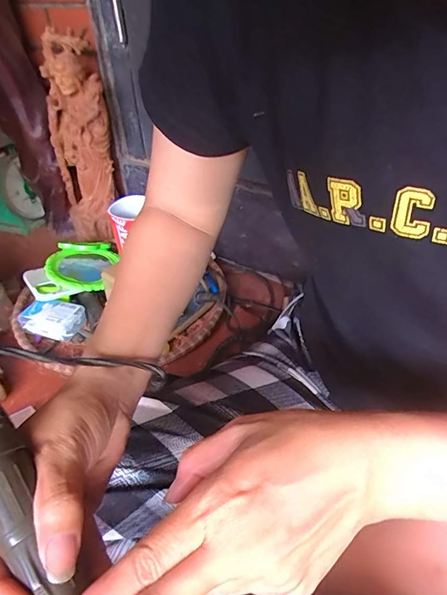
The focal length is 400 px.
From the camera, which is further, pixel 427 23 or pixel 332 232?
pixel 332 232

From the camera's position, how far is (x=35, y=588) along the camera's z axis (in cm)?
17.2

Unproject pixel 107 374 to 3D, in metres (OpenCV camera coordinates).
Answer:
(-0.077, 0.051, 0.266)

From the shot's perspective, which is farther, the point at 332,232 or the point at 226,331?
the point at 226,331

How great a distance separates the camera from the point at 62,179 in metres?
0.742

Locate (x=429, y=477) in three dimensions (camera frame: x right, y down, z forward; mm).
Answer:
(98, 86, 193)

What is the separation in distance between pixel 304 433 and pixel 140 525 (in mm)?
169

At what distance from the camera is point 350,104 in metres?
0.187

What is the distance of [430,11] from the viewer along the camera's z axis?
163 millimetres

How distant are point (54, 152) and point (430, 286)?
27.01 inches

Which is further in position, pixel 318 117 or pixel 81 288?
pixel 81 288

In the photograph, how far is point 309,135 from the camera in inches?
8.31

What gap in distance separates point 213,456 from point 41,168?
2.326ft

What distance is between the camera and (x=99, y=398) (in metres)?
0.244

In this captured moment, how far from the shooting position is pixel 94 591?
6.76 inches

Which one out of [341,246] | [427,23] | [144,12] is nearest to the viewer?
[427,23]

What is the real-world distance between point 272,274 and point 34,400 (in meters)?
0.422

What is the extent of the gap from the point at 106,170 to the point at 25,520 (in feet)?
2.131

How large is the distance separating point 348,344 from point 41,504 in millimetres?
237

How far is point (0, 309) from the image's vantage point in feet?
2.034

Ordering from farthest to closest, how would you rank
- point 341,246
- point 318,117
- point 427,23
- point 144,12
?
point 144,12, point 341,246, point 318,117, point 427,23

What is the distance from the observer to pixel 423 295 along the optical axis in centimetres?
20.7

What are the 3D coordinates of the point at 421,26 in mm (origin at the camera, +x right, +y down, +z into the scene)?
(81, -111, 166)
